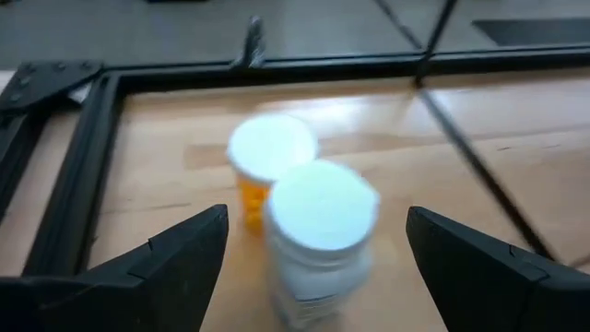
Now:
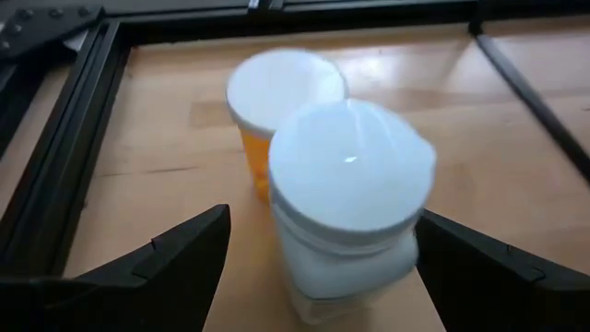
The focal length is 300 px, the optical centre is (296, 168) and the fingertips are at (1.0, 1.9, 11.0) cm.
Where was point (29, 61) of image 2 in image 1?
[35, 110]
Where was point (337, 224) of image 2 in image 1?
[316, 248]
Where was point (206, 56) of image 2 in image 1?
[195, 104]
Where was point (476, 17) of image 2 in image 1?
[417, 73]
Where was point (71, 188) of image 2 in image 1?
[83, 224]
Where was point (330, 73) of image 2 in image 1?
[307, 137]
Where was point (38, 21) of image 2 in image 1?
[43, 74]
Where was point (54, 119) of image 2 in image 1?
[67, 164]
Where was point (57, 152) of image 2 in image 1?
[71, 193]
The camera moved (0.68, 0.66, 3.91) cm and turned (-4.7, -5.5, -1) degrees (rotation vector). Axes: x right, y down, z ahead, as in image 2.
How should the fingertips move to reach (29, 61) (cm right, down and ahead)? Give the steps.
Same point in image 1: (35, 110)
Lens distortion: small
Corrected for the turn = (35, 110) rotated by (4.7, 5.5, 1) degrees = (79, 85)
Shift in x = 79 - 29 = 50 px
Pixels from centre = 79 - 296 = -217 px
Depth = (focal length * move right - pixels from centre * move ahead) / shift = (300 * 0.68 - (-217) * 3.91) / 50 = (204 - (-848.47)) / 50 = 1052.47 / 50 = 21.0 cm
Right of the camera: about -19.0 cm
Down from the camera: about -7.6 cm
Offset = (right, down, depth) - fingertips = (-19.0, -7.6, 21.0) - (1.0, 1.9, 11.0) = (-20.0, -9.5, 10.0) cm
Between the fingers? no
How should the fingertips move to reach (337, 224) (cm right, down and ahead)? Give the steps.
Same point in image 1: (316, 248)
Lens distortion: small
Corrected for the turn = (316, 248) rotated by (4.7, 5.5, 1) degrees = (343, 223)
Shift in x = 343 - 337 = 6 px, too small to triangulate
Estimated depth: about 7.3 cm
Right of the camera = (x - centre x) * depth / focal length = (337 - 296) * 7.3 / 300 = 1.0 cm
Down from the camera = (y - centre y) * depth / focal length = (224 - 168) * 7.3 / 300 = 1.4 cm
Offset = (right, down, depth) - fingertips = (1.0, 1.4, 7.3) - (1.0, 1.9, 11.0) = (0.0, -0.5, -3.7) cm
Between the fingers? maybe
